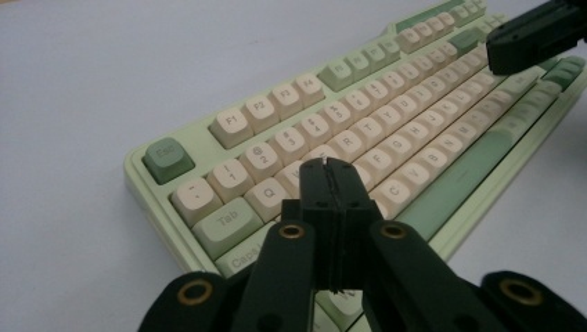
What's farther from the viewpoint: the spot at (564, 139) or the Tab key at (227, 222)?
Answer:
The more distant is the spot at (564, 139).
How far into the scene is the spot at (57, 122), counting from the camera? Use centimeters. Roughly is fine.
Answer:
It's about 20 centimeters away.
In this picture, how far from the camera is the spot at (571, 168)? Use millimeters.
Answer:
That's 220 millimeters.
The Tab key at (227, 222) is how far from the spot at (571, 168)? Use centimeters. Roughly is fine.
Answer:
They're about 25 centimeters apart.
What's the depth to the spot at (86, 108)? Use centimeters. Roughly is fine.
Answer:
21 centimeters from the camera.
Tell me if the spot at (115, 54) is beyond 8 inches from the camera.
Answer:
Yes.
